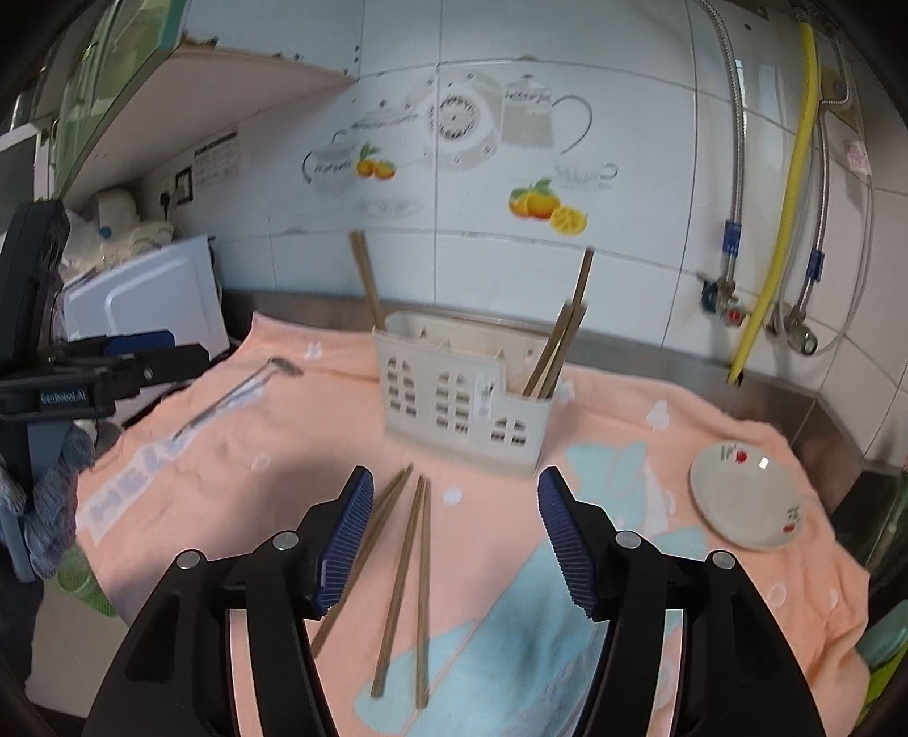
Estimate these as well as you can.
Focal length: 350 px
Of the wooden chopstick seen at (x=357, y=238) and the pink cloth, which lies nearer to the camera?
the wooden chopstick
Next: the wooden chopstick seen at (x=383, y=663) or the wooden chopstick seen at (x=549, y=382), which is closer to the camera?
the wooden chopstick seen at (x=383, y=663)
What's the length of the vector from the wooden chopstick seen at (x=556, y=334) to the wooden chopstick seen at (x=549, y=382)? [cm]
about 6.9 cm
